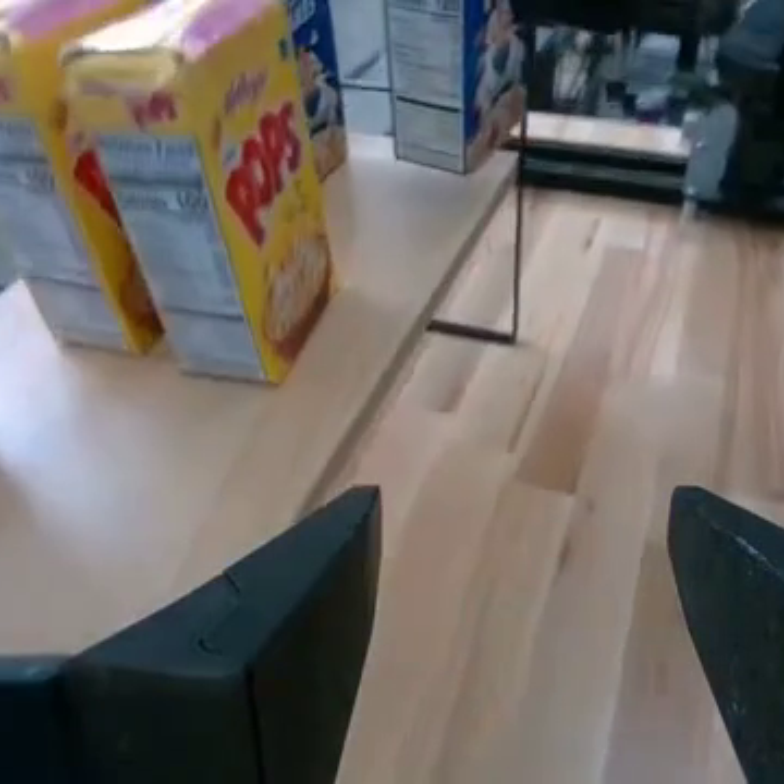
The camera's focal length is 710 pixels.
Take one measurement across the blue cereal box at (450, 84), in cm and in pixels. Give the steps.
Actual span: about 6.3 cm
Opposite edges: (392, 87), (520, 81)
Apparent span = sqrt((520 - 392)^2 + (87 - 81)^2) = 128 px
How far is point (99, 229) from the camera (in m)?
0.26
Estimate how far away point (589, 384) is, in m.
0.50
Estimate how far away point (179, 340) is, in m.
0.27
